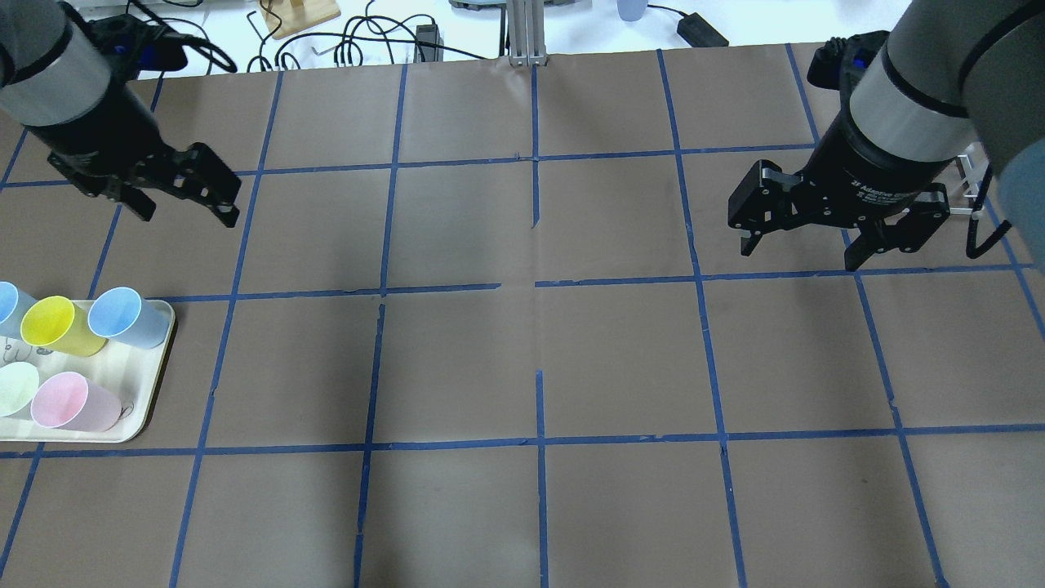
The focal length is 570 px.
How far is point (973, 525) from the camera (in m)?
0.717
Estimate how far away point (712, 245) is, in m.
0.898
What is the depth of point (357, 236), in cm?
94.4
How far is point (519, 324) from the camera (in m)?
0.859
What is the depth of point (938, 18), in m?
0.283
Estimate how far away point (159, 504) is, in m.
0.776
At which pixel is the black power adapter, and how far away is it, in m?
(429, 46), 1.186 m
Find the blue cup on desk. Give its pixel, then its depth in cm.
(629, 10), 118.8 cm
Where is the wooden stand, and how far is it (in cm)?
(282, 18), 125.9 cm
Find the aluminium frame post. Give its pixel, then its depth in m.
(526, 18), 0.970 m
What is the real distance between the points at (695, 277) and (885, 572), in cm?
44.3
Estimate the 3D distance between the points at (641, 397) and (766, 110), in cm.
56.5
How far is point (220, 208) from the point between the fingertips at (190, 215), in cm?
6.0
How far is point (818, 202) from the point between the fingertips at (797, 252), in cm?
9.4
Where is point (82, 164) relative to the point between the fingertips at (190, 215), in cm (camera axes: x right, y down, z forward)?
-0.7, -2.2, -13.3
